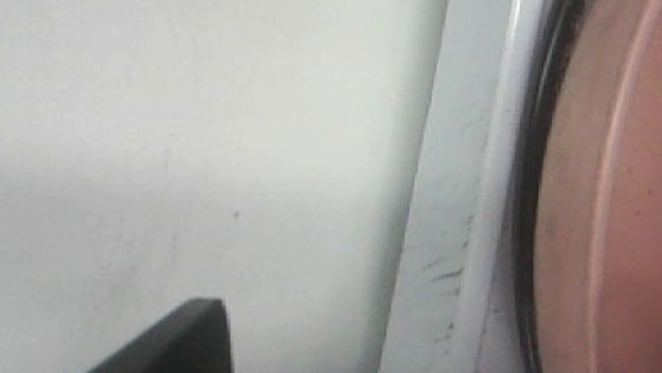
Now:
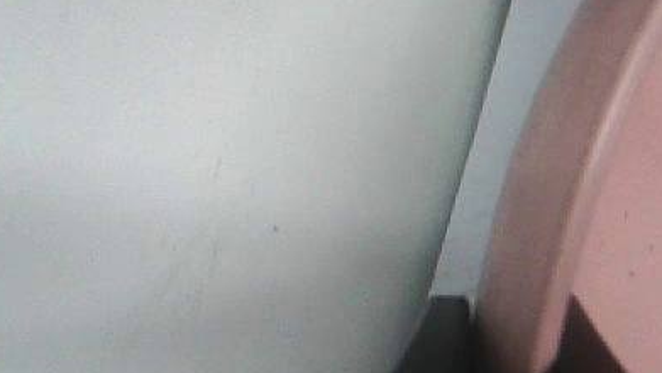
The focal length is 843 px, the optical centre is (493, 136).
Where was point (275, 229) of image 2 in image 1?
[236, 216]
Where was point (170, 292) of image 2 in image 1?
[131, 287]
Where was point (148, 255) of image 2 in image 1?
[103, 252]
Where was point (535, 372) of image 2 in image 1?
on the gripper
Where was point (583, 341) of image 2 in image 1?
on the gripper
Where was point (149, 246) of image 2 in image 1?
[104, 243]
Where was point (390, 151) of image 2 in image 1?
[351, 128]
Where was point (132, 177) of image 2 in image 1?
[77, 175]
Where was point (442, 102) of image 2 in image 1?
[404, 73]
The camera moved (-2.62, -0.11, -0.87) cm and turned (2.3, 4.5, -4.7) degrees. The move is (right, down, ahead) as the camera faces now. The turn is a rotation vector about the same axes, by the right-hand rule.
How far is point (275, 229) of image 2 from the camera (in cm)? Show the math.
In image 1: (236, 216)
Lens distortion: small
Corrected for the turn = (236, 216) rotated by (-2.3, -4.5, 4.7) degrees = (153, 228)
Shift in x = 153 - 275 = -122 px
Pixels from centre = 153 - 493 = -340 px
Depth = (focal length · move right - pixels from centre · move ahead) / shift = (843 · (-2.62) - (-340) · (-0.87)) / (-122) = (-2208.66 - 295.8) / (-122) = -2504.46 / (-122) = 20.5 cm
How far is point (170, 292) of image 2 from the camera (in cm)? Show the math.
In image 1: (131, 287)
Lens distortion: small
Corrected for the turn = (131, 287) rotated by (-2.3, -4.5, 4.7) degrees = (33, 294)
Shift in x = 33 - 170 = -137 px
Pixels from centre = 33 - 493 = -460 px
Depth = (focal length · move right - pixels from centre · move ahead) / shift = (843 · (-2.62) - (-460) · (-0.87)) / (-137) = (-2208.66 - 400.2) / (-137) = -2608.86 / (-137) = 19.0 cm
